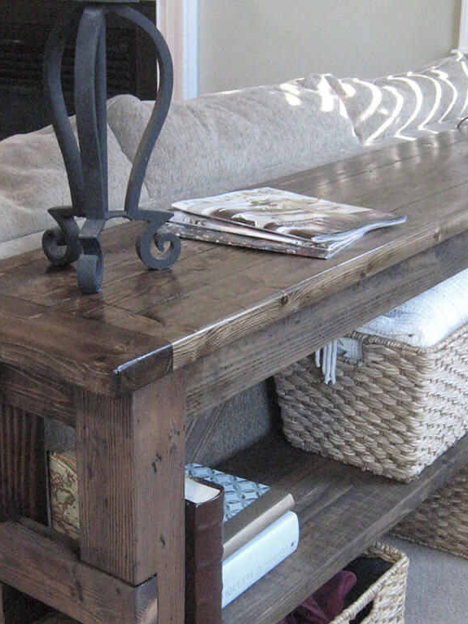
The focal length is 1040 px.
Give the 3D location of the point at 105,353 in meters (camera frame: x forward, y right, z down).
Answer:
(1.04, -0.13, 0.04)

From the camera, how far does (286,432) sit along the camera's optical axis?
5.91 feet

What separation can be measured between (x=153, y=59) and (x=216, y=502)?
111 inches

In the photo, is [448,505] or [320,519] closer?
[320,519]

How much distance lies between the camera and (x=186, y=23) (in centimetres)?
354

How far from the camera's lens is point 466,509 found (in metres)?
2.12

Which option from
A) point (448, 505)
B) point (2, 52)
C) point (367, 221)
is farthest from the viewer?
point (2, 52)

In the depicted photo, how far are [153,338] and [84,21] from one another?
38cm

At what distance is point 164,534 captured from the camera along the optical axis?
1156 millimetres

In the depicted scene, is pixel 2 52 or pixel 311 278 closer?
pixel 311 278

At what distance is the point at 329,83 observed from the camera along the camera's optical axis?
7.65ft

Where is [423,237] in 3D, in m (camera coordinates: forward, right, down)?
(1.51, 0.27, -0.11)

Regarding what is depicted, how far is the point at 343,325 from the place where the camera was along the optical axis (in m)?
1.42

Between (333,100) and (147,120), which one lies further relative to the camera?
(333,100)

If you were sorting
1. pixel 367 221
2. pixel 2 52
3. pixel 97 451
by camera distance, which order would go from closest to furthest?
pixel 97 451, pixel 367 221, pixel 2 52

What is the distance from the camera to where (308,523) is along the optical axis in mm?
1581

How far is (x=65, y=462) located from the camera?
4.22 feet

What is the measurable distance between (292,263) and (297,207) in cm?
23

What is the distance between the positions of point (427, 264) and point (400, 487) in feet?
1.19

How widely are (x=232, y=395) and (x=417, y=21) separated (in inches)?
86.9

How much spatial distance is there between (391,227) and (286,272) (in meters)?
0.28

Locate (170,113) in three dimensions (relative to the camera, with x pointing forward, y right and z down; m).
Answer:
(1.83, -0.11, -0.35)

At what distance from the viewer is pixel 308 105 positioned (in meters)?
2.13
